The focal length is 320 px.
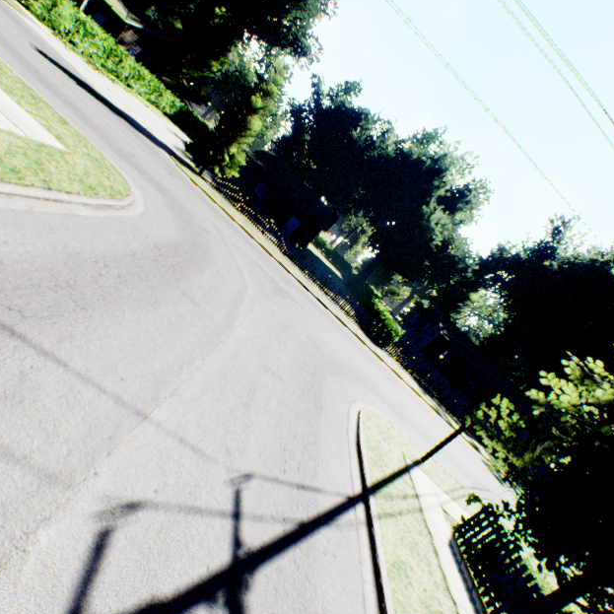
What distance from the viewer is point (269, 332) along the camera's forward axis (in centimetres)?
960

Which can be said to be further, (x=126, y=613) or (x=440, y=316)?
(x=440, y=316)

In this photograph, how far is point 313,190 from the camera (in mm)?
61017

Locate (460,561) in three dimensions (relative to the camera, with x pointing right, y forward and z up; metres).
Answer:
(3.61, 7.36, -5.98)

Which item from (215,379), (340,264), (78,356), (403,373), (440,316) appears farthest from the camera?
(340,264)

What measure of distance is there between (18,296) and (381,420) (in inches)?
401

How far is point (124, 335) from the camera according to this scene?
16.3 feet

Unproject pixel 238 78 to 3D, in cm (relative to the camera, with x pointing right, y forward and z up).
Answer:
(-1646, 7569, 5450)

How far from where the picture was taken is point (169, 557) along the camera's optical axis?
10.1 feet

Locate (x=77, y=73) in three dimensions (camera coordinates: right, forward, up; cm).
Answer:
(-1280, 1774, 1302)

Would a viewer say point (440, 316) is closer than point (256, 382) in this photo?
No

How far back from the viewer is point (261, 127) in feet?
72.7

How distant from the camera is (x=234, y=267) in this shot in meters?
11.9

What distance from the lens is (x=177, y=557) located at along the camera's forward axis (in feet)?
10.3

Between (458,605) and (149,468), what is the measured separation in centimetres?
647

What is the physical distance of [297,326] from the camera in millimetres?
12199

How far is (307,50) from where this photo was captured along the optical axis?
1752 inches

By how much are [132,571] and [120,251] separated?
5.87 m

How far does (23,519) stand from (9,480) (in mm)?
358

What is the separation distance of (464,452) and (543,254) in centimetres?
4818

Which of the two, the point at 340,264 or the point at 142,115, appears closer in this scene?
the point at 142,115

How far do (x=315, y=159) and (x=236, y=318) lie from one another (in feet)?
191

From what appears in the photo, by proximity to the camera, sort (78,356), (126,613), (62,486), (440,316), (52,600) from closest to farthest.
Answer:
(52,600) < (126,613) < (62,486) < (78,356) < (440,316)
